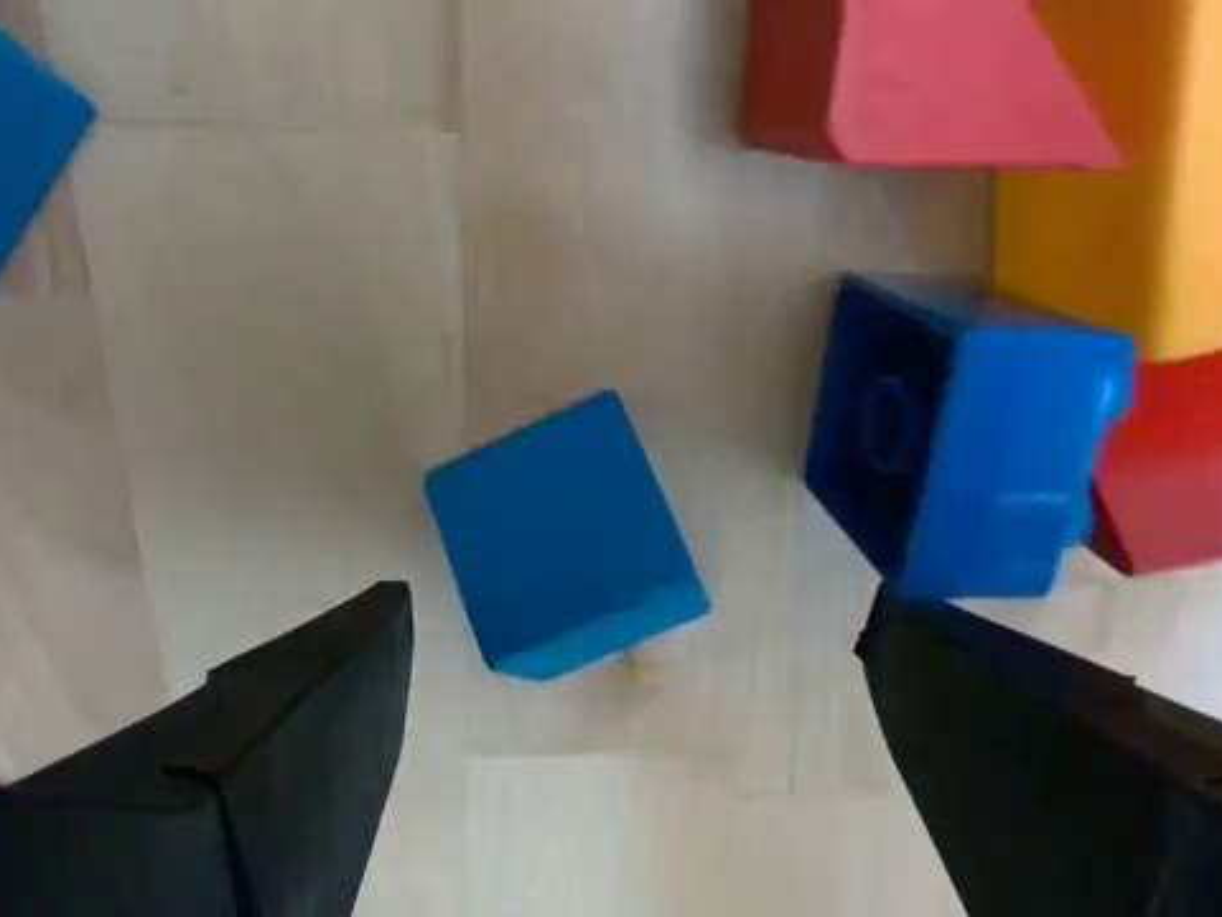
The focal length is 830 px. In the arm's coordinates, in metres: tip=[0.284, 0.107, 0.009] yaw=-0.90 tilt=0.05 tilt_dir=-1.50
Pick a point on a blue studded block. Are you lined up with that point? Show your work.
Blue studded block: pixel (971, 447)
Where the gripper would land: (643, 602)
Gap right in the image ≈ 0.034 m
Gap up in the image ≈ 0.025 m
Image right, in the arm's axes = (cos(yaw), sin(yaw)) = (cos(-0.90), sin(-0.90)) = (0.622, -0.783)
Image up, in the arm's axes = (-sin(yaw), cos(yaw)) = (0.783, 0.622)
Move = gap right · image right + gap up · image up = 0.034 · (0.622, -0.783) + 0.025 · (0.783, 0.622) = (0.041, -0.011) m
New position = tip + move = (0.284, 0.107) + (0.041, -0.011) = (0.325, 0.096) m
Length of the move = √(0.041² + (-0.011)²) = 0.042 m
Lined up (within 0.02 m)? 0.042 ≥ 0.02, so no
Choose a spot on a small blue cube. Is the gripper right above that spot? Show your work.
Small blue cube: pixel (563, 533)
Where the gripper would land: (643, 602)
Gap right in the image ≈ -0.011 m
Gap up in the image ≈ 0.007 m
Image right, in the arm's axes = (cos(yaw), sin(yaw)) = (cos(-0.90), sin(-0.90)) = (0.622, -0.783)
Image up, in the arm's axes = (-sin(yaw), cos(yaw)) = (0.783, 0.622)
Move = gap right · image right + gap up · image up = -0.011 · (0.622, -0.783) + 0.007 · (0.783, 0.622) = (-0.001, 0.013) m
New position = tip + move = (0.284, 0.107) + (-0.001, 0.013) = (0.283, 0.120) m
Length of the move = √((-0.001)² + 0.013²) = 0.013 m
Lined up (within 0.02 m)? 0.013 < 0.02, so yes
